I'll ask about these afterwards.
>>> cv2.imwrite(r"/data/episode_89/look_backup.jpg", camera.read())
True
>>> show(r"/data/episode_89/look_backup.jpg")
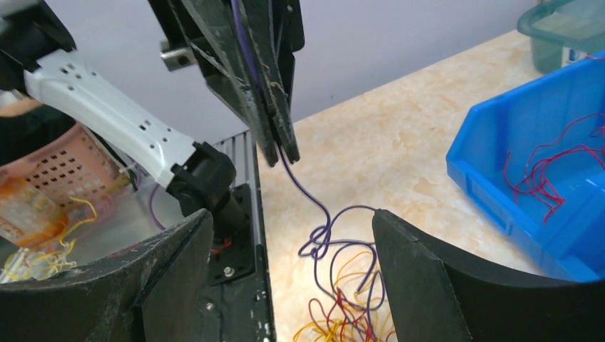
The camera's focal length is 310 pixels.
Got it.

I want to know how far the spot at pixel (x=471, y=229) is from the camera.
14.2in.
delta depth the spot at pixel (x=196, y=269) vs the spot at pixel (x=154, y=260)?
1.4in.
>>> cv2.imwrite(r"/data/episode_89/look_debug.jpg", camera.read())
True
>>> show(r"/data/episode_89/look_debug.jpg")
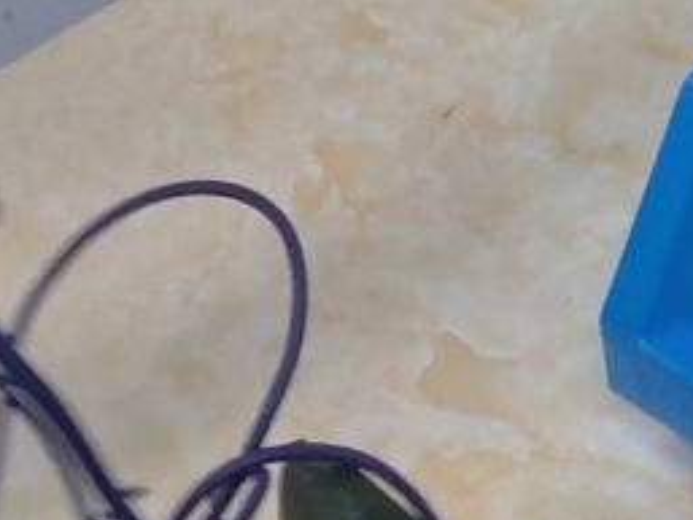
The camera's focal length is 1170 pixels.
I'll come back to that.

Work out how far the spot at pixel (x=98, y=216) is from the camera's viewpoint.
19.4in.
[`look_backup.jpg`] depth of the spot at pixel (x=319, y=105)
29.2in.
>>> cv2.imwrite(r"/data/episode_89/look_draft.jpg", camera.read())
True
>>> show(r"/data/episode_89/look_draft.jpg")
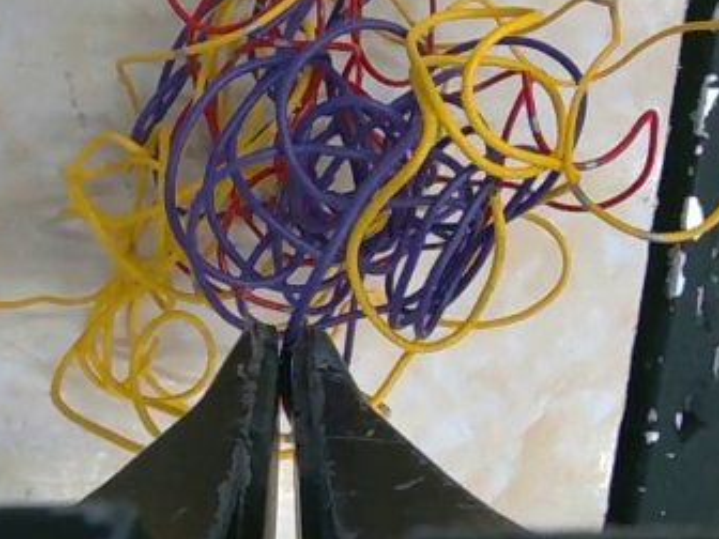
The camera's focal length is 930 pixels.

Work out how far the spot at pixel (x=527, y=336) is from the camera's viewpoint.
10.2in.
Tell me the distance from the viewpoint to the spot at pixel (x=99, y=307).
8.7in.
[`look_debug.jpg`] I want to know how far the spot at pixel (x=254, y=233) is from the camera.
18.2in.
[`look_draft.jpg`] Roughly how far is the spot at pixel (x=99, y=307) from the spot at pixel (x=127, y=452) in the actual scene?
1.5in.
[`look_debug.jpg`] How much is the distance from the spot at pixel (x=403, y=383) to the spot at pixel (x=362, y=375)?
0.6in.
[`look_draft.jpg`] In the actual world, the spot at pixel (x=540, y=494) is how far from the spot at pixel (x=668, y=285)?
2.8in.
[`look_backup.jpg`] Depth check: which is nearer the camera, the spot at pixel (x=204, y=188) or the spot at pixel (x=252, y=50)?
The spot at pixel (x=252, y=50).
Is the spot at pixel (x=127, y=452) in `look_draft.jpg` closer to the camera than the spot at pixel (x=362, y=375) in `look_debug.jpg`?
Yes.
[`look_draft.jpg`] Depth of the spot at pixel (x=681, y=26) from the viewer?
10.1in.
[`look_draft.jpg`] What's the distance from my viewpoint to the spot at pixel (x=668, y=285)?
10.6in.
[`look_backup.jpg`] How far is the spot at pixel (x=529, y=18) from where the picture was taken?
20.3in.
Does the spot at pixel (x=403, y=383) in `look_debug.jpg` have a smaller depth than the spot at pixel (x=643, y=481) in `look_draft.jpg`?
No.
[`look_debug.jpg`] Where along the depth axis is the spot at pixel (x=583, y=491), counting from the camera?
13.9in.
